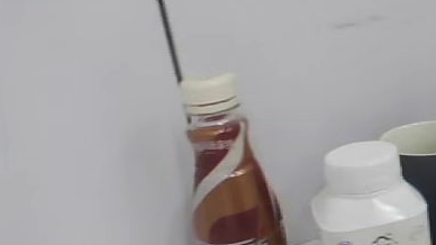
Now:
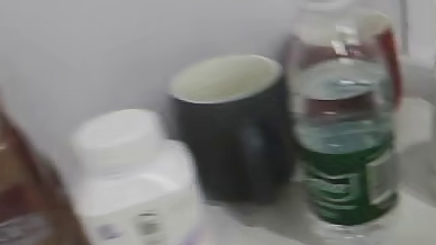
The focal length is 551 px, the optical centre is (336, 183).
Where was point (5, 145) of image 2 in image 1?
[244, 171]
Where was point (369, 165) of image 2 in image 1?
out of view
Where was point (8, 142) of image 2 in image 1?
[248, 169]
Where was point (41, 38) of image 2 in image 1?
[271, 95]
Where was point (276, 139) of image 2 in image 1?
out of view
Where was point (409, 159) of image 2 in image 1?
out of view
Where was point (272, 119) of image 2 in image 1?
out of view
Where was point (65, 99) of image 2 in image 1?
[280, 151]
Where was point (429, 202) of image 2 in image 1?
out of view
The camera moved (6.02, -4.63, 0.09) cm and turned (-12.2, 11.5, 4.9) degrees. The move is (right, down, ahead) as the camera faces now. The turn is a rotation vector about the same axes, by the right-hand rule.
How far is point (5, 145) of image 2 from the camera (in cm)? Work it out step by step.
In image 1: (244, 171)
Lens distortion: small
Corrected for the turn = (244, 171) rotated by (12.2, -11.5, -4.9) degrees = (114, 61)
Disparity in x = 114 - 5 = 109 px
Pixels from centre = 114 - 336 = -222 px
Depth = (focal length · move right - pixels from centre · move ahead) / disparity = (551 · 6.02 - (-222) · 0.09) / 109 = (3317.02 - (-19.98)) / 109 = 3337 / 109 = 30.6 cm
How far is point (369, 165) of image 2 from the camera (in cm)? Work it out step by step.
In image 1: out of view, so can't triangulate
Depth by eye ≈ 31.3 cm
